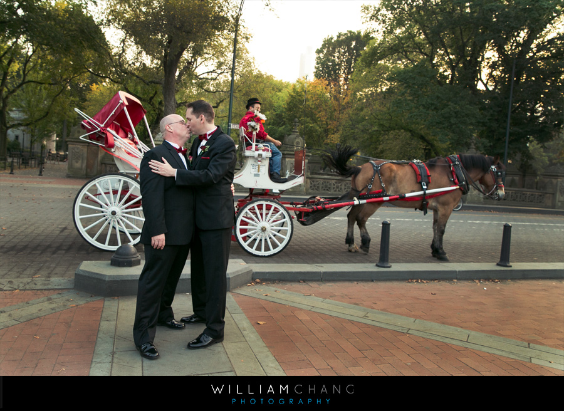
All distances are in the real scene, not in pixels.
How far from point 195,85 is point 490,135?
66.9 ft

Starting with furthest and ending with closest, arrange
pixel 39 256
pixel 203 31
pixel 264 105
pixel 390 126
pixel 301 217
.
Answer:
pixel 264 105, pixel 390 126, pixel 203 31, pixel 301 217, pixel 39 256

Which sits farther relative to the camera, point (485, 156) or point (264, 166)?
point (485, 156)

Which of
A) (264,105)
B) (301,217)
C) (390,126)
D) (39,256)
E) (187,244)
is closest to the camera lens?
(187,244)

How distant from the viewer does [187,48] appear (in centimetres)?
2520

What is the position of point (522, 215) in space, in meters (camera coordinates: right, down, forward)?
(12.19, 0.49, 22.81)

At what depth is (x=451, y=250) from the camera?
32.1ft

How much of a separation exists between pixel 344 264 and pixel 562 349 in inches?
129

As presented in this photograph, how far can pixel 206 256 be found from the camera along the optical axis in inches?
156

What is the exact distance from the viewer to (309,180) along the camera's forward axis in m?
23.6

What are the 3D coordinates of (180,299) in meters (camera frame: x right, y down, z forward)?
(-1.21, 1.12, 5.33)

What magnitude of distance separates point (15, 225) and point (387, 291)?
7.49 m

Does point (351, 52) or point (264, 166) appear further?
point (351, 52)

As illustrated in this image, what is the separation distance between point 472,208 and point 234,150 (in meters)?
23.1

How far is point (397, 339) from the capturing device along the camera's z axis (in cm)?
448

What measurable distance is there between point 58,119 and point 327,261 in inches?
1544

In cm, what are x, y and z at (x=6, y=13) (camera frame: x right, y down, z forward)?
(-1332, -929, 2175)

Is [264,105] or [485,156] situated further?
[264,105]

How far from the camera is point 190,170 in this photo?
3750 mm

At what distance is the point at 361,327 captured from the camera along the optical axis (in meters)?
4.77

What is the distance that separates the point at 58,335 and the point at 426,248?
766cm

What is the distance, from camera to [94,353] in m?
3.67

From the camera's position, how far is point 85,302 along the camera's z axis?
4.93 meters
